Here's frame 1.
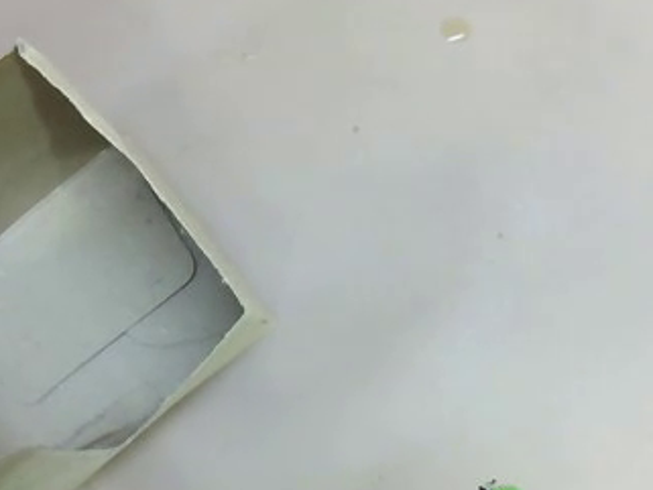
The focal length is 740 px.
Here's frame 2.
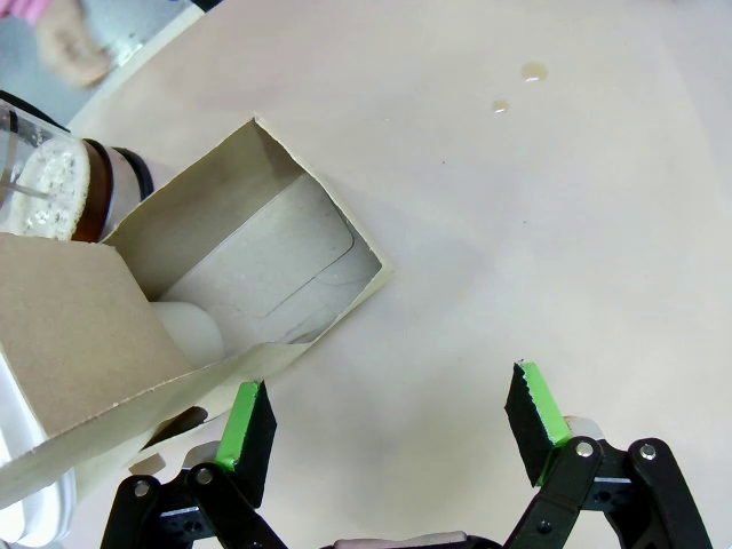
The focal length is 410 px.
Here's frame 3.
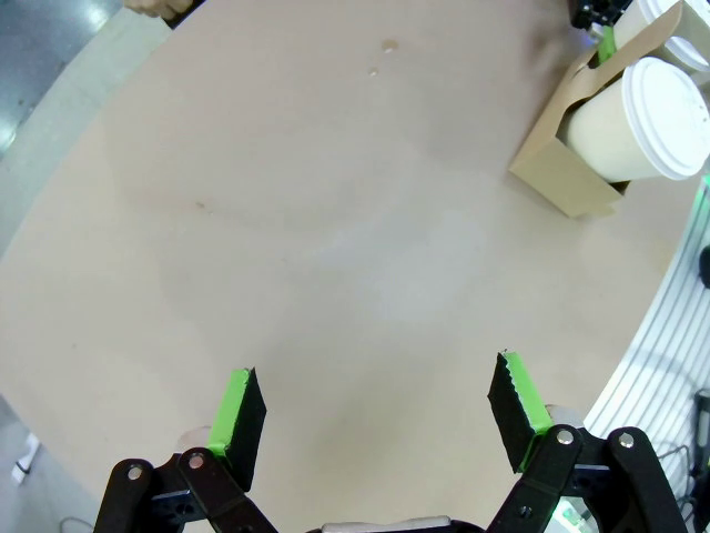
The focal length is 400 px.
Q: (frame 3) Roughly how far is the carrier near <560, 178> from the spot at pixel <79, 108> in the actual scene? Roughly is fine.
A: The Euclidean distance from the carrier near <560, 178> to the spot at pixel <79, 108> measures 166cm.
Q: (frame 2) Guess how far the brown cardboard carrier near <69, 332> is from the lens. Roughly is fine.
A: The camera sees the brown cardboard carrier near <69, 332> at a depth of 11cm.
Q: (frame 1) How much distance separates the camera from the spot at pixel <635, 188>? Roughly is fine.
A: The estimated depth of the spot at pixel <635, 188> from the camera is 25cm.
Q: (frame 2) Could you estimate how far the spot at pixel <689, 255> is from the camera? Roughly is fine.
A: In camera coordinates, the spot at pixel <689, 255> has a depth of 21cm.
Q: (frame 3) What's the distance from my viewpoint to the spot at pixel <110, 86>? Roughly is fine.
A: From where the picture was taken, the spot at pixel <110, 86> is about 124cm away.
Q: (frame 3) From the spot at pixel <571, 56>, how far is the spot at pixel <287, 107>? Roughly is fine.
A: The distance from the spot at pixel <571, 56> to the spot at pixel <287, 107> is 34cm.
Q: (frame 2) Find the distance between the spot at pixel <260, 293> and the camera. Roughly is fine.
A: The depth of the spot at pixel <260, 293> is 25cm.
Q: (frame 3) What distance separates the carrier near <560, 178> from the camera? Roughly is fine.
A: The range from the camera to the carrier near <560, 178> is 31cm.
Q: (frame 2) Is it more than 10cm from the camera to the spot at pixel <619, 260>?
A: Yes
